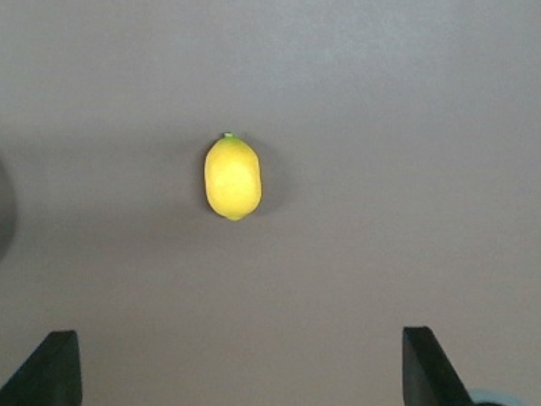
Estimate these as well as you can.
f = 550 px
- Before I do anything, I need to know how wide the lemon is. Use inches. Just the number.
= 2.4
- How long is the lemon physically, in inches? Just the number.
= 3.5
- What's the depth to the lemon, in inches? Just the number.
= 22.1
